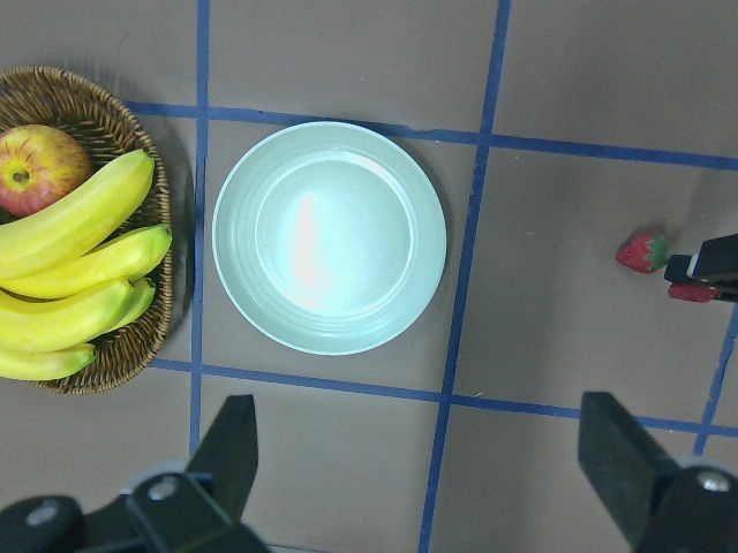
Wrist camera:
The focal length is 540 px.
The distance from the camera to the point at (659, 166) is 44 centimeters.
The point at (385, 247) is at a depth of 46 centimeters.
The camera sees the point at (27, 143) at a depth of 40 centimeters.
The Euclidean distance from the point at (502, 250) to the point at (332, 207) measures 15 centimeters.
